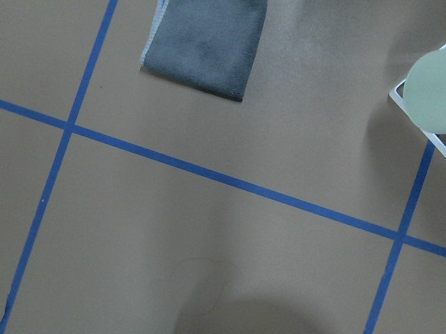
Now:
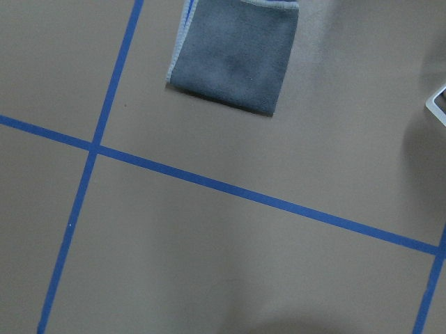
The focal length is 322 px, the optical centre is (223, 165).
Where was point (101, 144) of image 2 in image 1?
[76, 123]
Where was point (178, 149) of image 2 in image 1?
[149, 130]
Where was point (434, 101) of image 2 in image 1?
[396, 90]
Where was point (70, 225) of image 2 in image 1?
[42, 200]
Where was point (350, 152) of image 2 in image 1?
[315, 137]
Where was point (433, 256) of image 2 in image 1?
[392, 240]
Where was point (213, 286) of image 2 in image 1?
[179, 264]
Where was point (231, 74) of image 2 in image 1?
[203, 59]
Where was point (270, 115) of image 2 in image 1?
[239, 100]
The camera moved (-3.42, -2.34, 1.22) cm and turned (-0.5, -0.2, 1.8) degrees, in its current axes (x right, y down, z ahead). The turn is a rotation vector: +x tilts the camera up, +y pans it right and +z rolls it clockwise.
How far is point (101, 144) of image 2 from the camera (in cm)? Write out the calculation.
Match in image 1: (76, 123)
Lens distortion: small
Corrected for the turn = (76, 123) rotated by (0.5, 0.2, -1.8) degrees = (76, 125)
Disparity in x = 76 - 101 = -25 px
Pixels from centre = 76 - 223 = -147 px
Depth = (focal length · move right - pixels from centre · move ahead) / disparity = (322 · (-3.42) - (-147) · 1.22) / (-25) = (-1101.24 - (-179.34)) / (-25) = -921.9 / (-25) = 36.9 cm
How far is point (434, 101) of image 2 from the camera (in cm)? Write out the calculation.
Match in image 1: (396, 90)
Lens distortion: small
Corrected for the turn = (396, 90) rotated by (0.5, 0.2, -1.8) degrees = (395, 81)
Disparity in x = 395 - 434 = -39 px
Pixels from centre = 395 - 223 = 172 px
Depth = (focal length · move right - pixels from centre · move ahead) / disparity = (322 · (-3.42) - 172 · 1.22) / (-39) = (-1101.24 - 209.84) / (-39) = -1311.08 / (-39) = 33.6 cm
